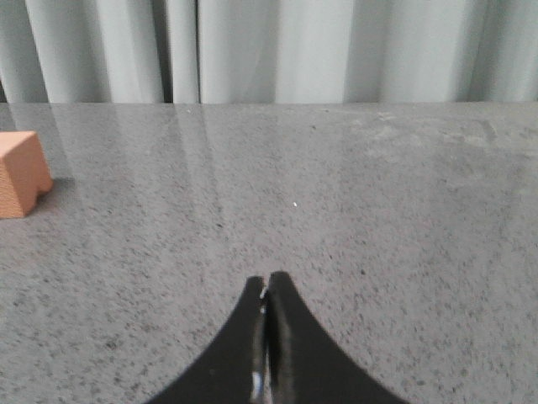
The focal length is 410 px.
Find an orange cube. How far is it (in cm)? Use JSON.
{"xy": [21, 172], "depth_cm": 36.7}
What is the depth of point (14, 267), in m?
0.308
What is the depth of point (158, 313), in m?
0.264
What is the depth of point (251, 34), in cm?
63.0
